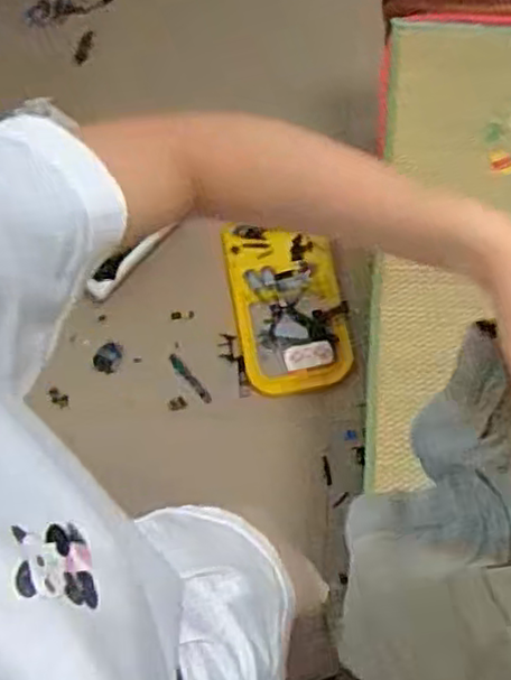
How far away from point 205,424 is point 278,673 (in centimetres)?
90.8

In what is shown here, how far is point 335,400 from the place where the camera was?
144.4 centimetres

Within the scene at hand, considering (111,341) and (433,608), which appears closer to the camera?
(433,608)

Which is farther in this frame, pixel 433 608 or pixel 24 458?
pixel 433 608

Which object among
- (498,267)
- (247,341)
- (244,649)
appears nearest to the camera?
(498,267)

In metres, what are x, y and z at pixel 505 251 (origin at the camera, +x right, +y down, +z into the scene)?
(0.121, -0.043, 0.355)

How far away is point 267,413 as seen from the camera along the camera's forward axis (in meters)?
1.476

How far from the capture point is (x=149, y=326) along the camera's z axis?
5.062 feet

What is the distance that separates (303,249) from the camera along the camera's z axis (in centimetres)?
156.1

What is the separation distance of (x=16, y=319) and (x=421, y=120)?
95.1 cm

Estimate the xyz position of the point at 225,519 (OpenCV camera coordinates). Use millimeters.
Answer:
(-23, 150, 651)

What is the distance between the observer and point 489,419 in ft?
1.275

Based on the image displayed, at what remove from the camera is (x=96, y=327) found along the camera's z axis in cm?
155.6

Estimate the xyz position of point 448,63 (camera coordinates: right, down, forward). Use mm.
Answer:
(312, -448, 1180)

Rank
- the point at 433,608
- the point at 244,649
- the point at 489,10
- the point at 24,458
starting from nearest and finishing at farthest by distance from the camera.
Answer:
the point at 24,458, the point at 433,608, the point at 244,649, the point at 489,10

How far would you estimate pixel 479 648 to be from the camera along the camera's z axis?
14.46 inches

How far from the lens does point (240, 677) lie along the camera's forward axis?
1.738ft

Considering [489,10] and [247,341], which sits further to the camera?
[247,341]

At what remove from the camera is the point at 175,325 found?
5.043 feet

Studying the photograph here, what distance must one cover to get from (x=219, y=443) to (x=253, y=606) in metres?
0.922

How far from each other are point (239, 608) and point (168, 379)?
992mm

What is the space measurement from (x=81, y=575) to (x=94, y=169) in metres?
0.179

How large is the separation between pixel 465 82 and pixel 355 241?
894 millimetres
